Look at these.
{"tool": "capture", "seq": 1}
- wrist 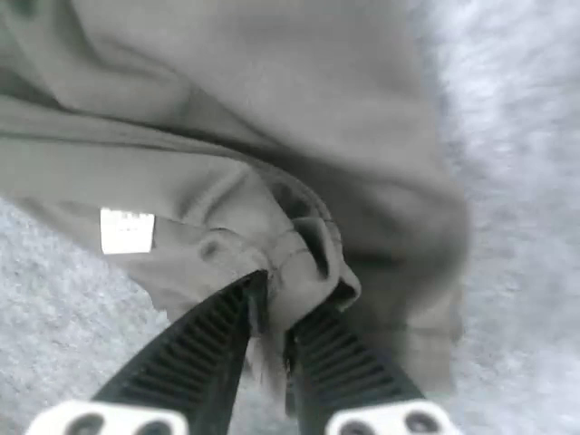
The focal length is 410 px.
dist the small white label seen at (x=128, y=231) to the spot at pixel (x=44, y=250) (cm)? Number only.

5.1

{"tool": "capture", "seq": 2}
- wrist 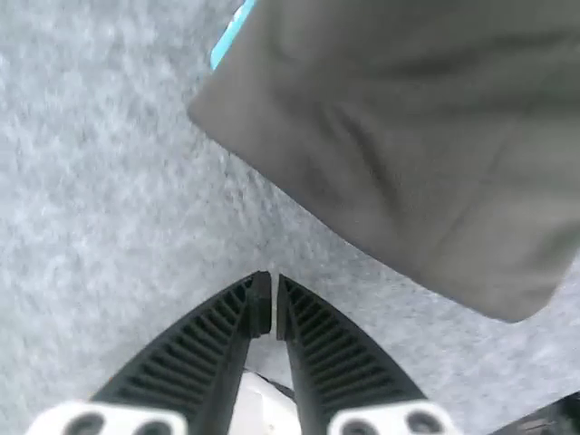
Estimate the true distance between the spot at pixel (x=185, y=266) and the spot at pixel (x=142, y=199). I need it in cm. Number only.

4.5

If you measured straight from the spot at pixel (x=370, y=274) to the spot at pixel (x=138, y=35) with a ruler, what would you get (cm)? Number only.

17.7

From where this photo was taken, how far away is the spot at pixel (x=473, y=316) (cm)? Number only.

24.9

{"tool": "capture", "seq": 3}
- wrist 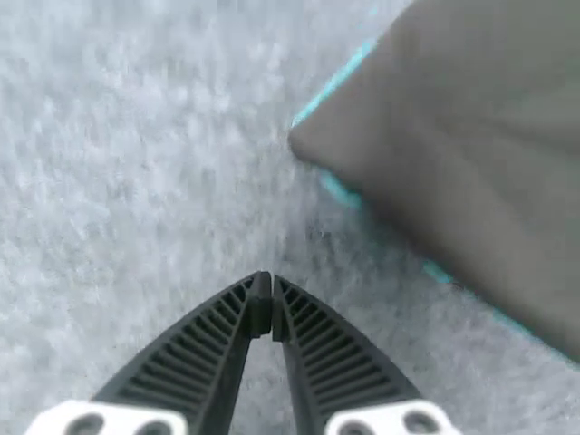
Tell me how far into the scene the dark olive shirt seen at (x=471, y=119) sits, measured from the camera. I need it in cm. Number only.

12.2

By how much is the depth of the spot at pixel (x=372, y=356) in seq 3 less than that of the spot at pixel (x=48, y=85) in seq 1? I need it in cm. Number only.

4.5

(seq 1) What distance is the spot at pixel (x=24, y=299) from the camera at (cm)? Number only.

18.8

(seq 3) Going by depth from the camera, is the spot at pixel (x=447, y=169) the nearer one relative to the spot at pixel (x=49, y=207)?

yes

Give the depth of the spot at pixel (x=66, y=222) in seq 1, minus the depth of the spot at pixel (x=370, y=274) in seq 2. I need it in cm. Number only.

-8.3

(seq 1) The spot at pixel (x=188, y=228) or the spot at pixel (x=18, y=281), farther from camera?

spot at pixel (x=18, y=281)

